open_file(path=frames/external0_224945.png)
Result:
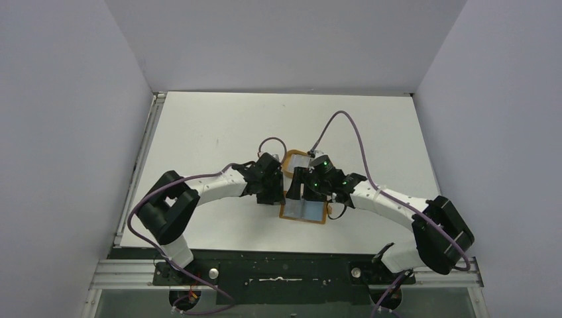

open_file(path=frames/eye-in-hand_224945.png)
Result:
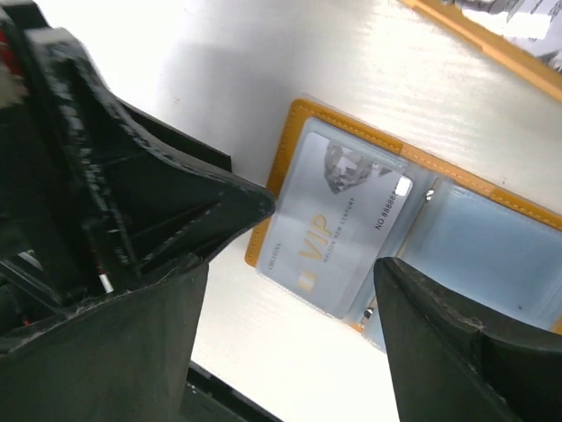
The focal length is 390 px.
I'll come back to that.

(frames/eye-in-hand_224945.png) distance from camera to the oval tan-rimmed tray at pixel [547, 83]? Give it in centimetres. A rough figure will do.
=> 14
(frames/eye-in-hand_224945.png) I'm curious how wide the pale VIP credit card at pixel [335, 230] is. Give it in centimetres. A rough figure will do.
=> 6
